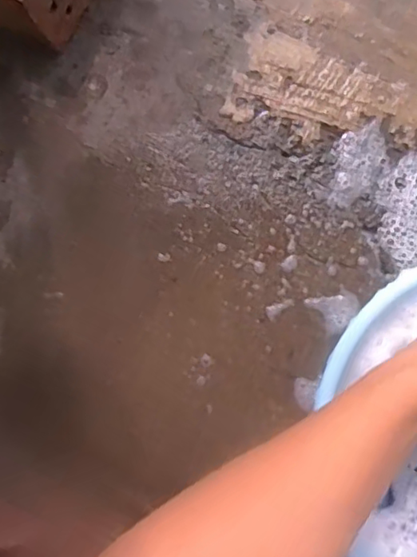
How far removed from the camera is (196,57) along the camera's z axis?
571 mm

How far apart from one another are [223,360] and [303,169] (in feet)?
0.644

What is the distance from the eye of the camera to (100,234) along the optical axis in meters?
0.571

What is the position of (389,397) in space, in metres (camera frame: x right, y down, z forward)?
(0.097, 0.063, 0.313)

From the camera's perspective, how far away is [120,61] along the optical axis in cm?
58.0

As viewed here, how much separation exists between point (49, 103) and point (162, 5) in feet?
0.502

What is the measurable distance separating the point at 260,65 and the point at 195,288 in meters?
0.231

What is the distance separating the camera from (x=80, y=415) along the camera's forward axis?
21.79 inches

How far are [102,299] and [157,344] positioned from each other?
6.8 cm

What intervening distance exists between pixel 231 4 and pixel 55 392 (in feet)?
1.362

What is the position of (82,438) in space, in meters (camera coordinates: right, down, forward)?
(-0.111, 0.141, 0.551)

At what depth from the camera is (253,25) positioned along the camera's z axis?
22.42 inches

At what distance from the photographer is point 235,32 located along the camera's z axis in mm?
571

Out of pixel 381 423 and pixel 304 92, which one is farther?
pixel 304 92

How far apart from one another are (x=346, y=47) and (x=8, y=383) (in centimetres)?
45.4

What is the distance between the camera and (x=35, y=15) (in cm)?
51.2

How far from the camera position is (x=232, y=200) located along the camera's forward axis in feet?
1.834

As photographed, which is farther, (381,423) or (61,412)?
(61,412)

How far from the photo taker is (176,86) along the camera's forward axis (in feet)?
1.879

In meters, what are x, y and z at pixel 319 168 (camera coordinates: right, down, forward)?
(0.107, -0.107, 0.551)
